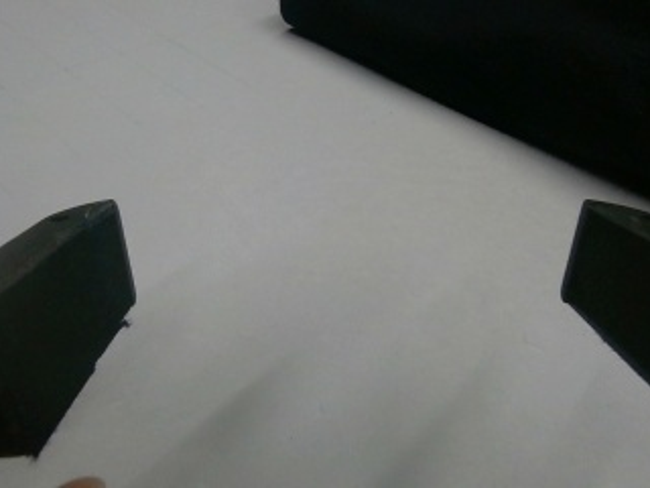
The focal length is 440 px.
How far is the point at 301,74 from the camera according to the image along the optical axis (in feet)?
0.809

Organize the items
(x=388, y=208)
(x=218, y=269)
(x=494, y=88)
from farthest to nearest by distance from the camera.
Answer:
(x=494, y=88) > (x=388, y=208) > (x=218, y=269)

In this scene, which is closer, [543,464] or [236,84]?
[543,464]

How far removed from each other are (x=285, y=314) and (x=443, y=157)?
0.115 meters

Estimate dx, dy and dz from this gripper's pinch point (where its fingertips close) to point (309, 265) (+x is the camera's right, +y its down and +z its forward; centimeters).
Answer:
(-1.0, 1.2, 4.7)

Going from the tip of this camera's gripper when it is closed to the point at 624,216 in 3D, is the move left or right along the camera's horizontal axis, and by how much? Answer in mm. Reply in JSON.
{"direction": "right", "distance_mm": 47}

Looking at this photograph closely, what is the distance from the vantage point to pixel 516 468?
0.116 metres

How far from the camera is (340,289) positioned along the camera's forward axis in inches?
5.88

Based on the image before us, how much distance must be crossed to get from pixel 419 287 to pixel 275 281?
0.164ft

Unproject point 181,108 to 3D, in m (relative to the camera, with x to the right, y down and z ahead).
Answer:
(-0.069, -0.065, 0.211)

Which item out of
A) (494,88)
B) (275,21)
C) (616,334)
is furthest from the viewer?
(275,21)

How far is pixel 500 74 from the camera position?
219mm

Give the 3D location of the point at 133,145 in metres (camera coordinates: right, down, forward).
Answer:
(-0.082, -0.042, 0.189)

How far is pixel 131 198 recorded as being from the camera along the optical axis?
6.57 inches

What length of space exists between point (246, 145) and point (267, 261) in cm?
6.8

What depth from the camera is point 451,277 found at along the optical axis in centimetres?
15.9

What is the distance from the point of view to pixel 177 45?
0.834 ft

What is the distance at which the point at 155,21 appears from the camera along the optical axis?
272 millimetres

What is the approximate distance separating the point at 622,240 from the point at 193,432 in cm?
10.5

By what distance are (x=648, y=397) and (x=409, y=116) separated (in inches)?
6.20

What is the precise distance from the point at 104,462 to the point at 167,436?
0.015 meters

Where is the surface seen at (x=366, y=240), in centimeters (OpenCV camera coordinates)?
(1.6, -0.1, 16.6)

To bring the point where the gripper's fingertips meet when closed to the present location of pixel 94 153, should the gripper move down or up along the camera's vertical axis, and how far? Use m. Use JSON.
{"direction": "up", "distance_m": 0.033}

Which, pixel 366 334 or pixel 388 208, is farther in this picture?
pixel 388 208

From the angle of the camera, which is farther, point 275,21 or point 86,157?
point 275,21

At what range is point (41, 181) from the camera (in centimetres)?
16.8

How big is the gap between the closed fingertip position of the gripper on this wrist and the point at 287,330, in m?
0.046
